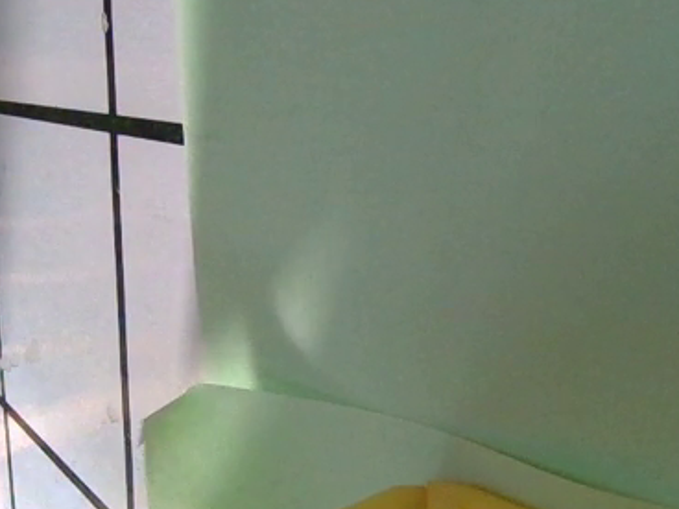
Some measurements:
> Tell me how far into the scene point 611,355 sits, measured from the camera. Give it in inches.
2.8 inches
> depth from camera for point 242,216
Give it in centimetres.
12.4 centimetres
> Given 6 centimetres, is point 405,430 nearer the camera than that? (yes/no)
no
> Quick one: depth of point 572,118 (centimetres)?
7.3 centimetres
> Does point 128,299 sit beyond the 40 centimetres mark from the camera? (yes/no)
no
